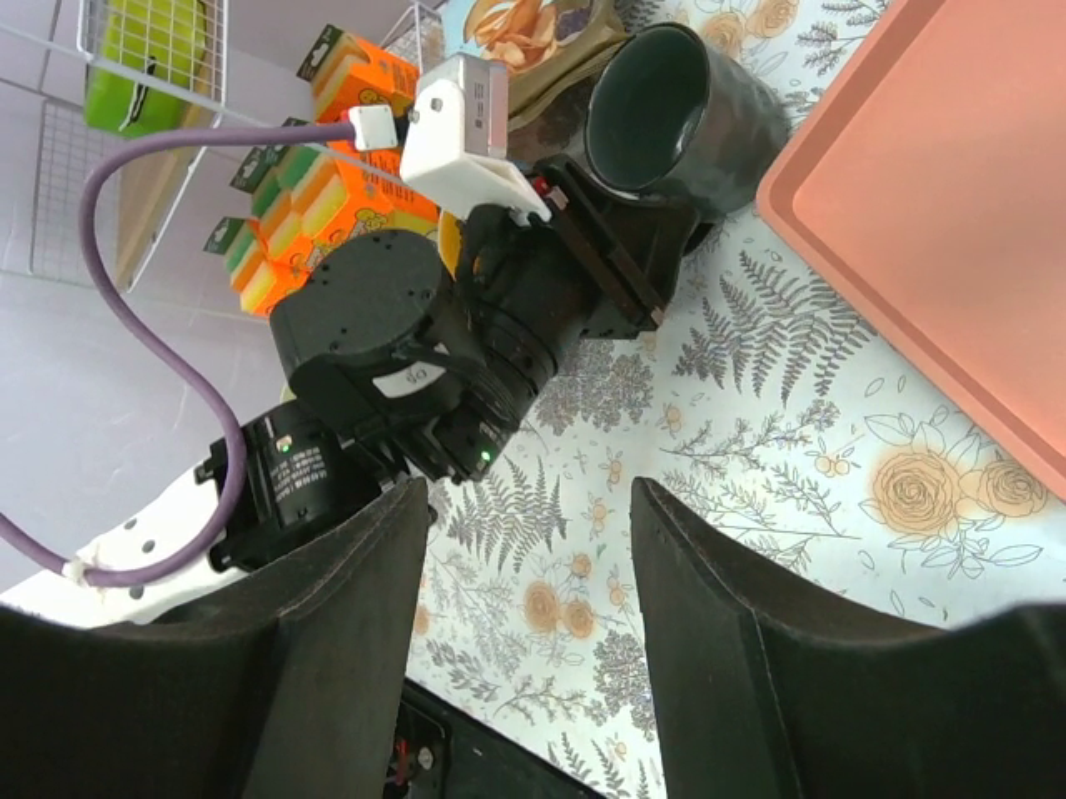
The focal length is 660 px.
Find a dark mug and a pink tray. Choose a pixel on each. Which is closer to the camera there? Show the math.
Dark mug: at (657, 124), depth ≈ 40.4 cm
Pink tray: at (916, 190), depth ≈ 32.1 cm
Depths: 32.1 < 40.4
Closer: pink tray
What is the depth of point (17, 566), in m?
0.69
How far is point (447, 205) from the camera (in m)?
0.30
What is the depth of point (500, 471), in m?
0.56
